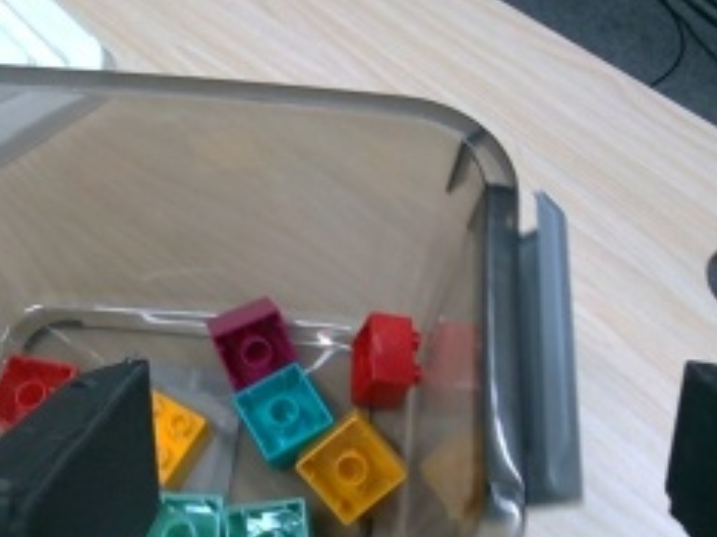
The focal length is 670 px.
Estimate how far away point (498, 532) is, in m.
0.157
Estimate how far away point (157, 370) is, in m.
0.313
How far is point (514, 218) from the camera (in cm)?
19.9
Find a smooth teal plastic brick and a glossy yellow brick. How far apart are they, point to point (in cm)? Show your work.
Smooth teal plastic brick: at (266, 526), depth ≈ 26.2 cm
Glossy yellow brick: at (352, 468), depth ≈ 26.7 cm
Difference across the image ≈ 4.0 cm
Depth difference = 26.7 − 26.2 = 0.5 cm
Straight-line distance = √(difference across the image² + depth difference²) = √(4.0² + 0.5²) = 4.0 cm
